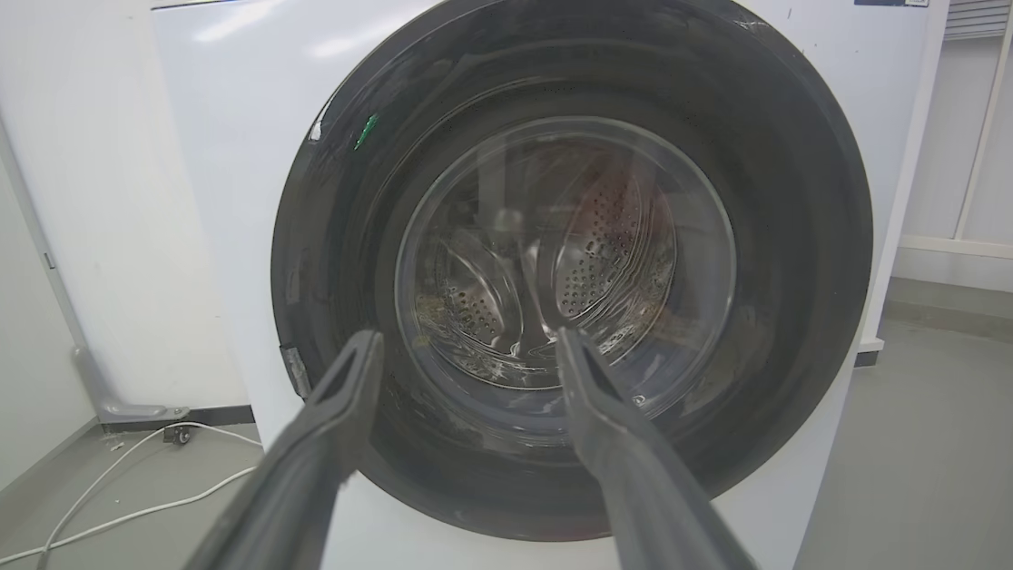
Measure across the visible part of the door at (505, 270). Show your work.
Actual span ≈ 48.0 cm
Opposite edges: (271, 270), (869, 270)
Apparent span = 869 - 271 = 598 px
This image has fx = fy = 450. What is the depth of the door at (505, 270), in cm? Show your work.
Depth = focal length × actual span / apparent span = 450 × 48.0 / 598 = 36.1 cm
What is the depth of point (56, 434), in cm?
96.1
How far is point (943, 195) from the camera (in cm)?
122.0
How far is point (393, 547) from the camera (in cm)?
50.4
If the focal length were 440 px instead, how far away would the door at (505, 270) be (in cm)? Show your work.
Depth = focal length × actual span / apparent span = 440 × 48.0 / 598 = 35.3 cm
